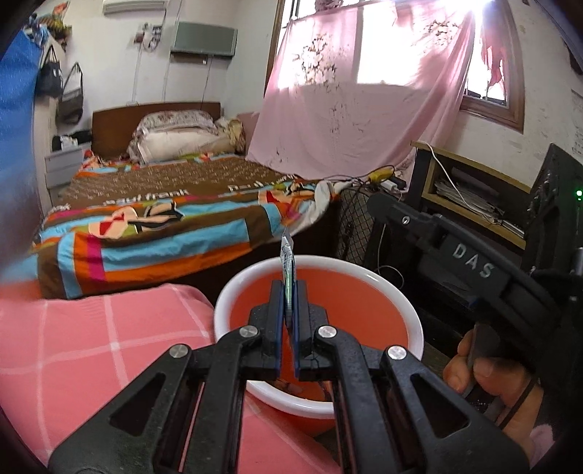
Operator: From this vantage point, how far off is the striped cover at (164, 218)?
1: 0.070 metres 2: 0.140 metres 3: 0.569 metres 4: 0.283 metres
Robot: 3
Operator: Need depth of the thin sachet at (287, 255) from the camera.
1: 0.063 metres 2: 0.030 metres 3: 0.131 metres 4: 0.270 metres
Robot: 3
Operator: Estimate how far from the lens point (190, 190) is.
1: 0.918 metres 2: 0.450 metres
Robot: 1
